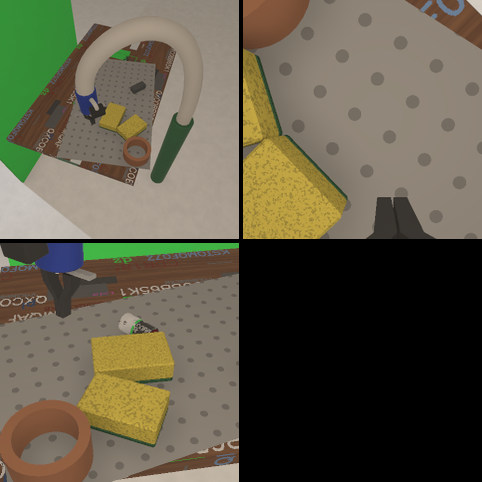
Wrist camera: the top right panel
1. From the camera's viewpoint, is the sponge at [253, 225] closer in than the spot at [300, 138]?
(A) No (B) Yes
(B)
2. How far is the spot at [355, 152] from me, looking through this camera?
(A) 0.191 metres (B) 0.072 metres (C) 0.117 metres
(A)
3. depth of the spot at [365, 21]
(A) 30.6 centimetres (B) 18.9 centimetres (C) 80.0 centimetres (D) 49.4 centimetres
(B)
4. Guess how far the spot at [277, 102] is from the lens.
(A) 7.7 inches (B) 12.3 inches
(A)
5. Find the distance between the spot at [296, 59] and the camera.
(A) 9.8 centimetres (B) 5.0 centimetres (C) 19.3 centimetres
(C)
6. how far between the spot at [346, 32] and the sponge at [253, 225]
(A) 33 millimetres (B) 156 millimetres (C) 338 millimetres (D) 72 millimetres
(B)
